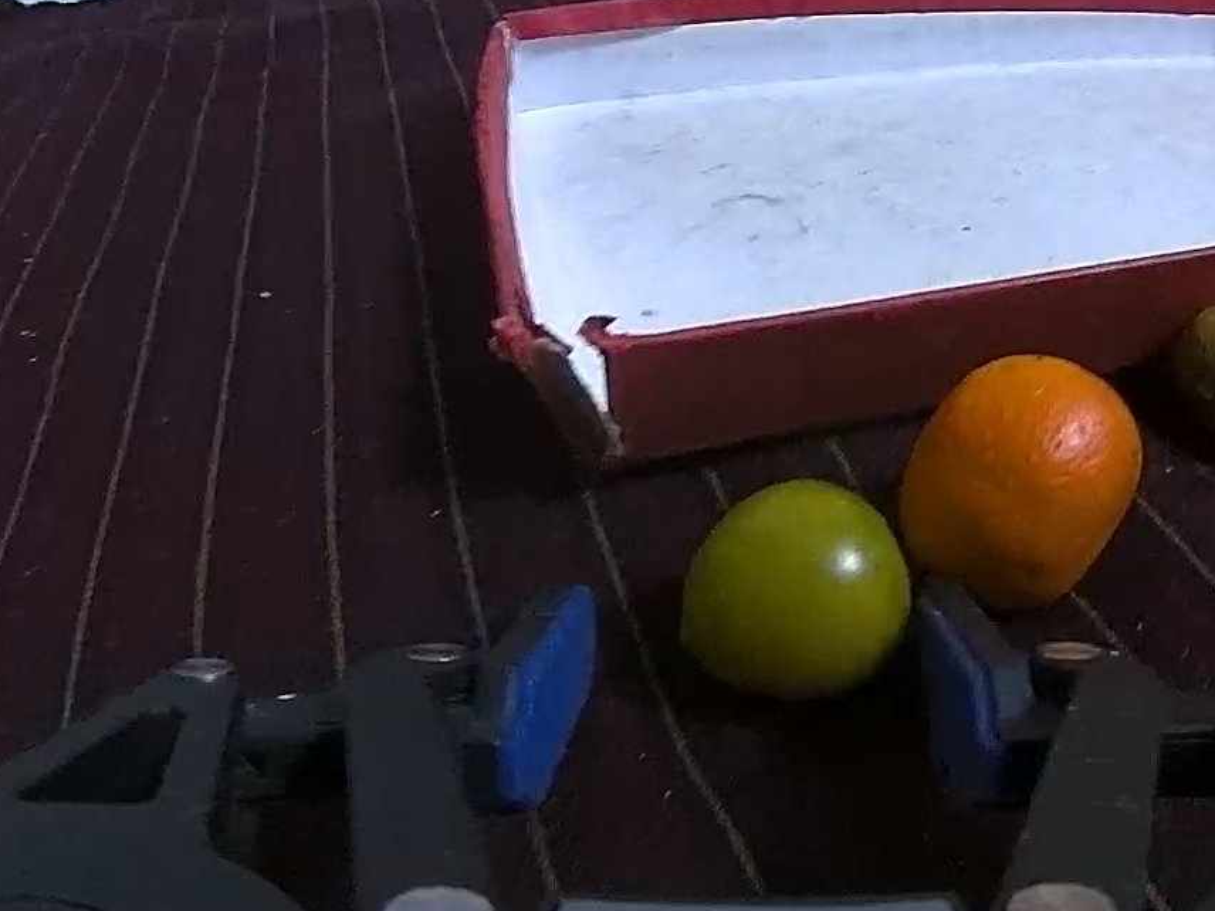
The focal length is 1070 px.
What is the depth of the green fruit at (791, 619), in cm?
15.9
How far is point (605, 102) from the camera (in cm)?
34.0
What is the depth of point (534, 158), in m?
0.31
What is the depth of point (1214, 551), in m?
0.18
